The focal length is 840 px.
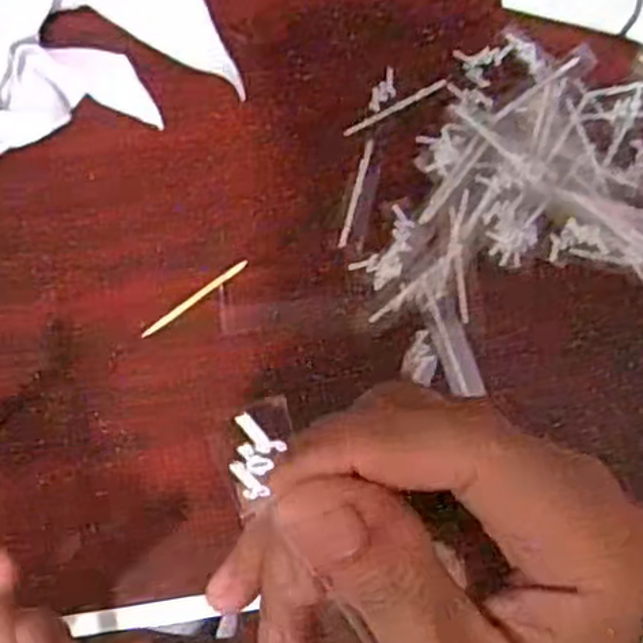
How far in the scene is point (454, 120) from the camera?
0.423m

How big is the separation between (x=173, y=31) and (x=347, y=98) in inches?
3.51

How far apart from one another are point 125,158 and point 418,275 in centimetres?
14.8

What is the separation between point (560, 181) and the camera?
41.4 centimetres

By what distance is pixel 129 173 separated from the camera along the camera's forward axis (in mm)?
405

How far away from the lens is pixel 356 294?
394 millimetres

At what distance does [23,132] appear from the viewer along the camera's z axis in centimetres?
39.7

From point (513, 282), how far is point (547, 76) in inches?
4.20

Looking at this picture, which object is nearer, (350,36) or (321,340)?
(321,340)

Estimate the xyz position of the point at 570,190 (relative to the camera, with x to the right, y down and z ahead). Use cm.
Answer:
(11.6, -5.9, 41.2)

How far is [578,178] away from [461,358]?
0.104 m

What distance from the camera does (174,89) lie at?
41.7 centimetres

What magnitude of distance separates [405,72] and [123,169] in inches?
5.70

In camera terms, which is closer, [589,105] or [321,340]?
[321,340]

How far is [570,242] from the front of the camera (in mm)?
405

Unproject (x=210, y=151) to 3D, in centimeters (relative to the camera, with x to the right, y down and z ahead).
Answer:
(-5.4, -7.9, 41.1)

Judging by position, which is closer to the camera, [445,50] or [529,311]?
[529,311]

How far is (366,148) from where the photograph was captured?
41.7 centimetres

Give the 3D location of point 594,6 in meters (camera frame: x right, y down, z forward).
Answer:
(0.129, -0.148, 0.432)

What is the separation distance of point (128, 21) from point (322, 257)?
14.8cm

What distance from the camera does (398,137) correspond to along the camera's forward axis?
1.376 feet
